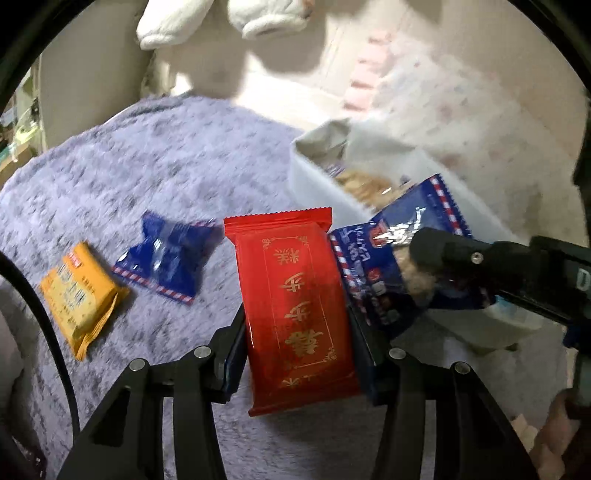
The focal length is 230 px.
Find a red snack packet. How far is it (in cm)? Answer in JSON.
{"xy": [296, 295], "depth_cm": 10.9}
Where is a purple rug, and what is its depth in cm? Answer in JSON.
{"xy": [148, 177], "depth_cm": 23.0}
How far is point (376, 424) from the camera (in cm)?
13.5
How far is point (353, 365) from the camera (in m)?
0.094
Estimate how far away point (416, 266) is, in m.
0.106
